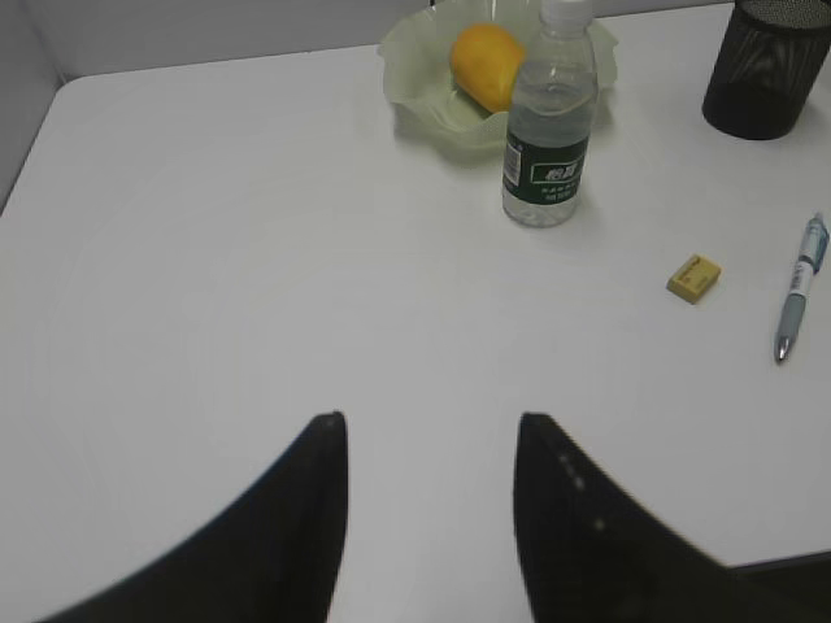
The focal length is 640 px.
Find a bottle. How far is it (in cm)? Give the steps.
Position in the image: (555, 87)
Edges: (510, 105), (592, 118)
Apparent span = √((592 − 510)² + (118 − 105)²) = 83 px
Real span ≈ 5.6 cm
Distance from the camera = focal length × real span ÷ apparent span = 640 × 5.6 ÷ 83 = 43.2 cm
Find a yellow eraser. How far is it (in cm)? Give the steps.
Position in the image: (699, 273)
Edges: (682, 267), (707, 290)
Apparent span = √((707 − 682)² + (290 − 267)²) = 34 px
Real span ≈ 2.2 cm
Distance from the camera = focal length × real span ÷ apparent span = 640 × 2.2 ÷ 34 = 41.4 cm
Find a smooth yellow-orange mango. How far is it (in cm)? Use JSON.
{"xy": [486, 57], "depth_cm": 56.3}
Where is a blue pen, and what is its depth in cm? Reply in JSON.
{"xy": [814, 240], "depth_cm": 46.0}
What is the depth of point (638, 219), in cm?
49.8
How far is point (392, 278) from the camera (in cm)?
47.1
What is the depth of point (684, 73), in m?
0.623
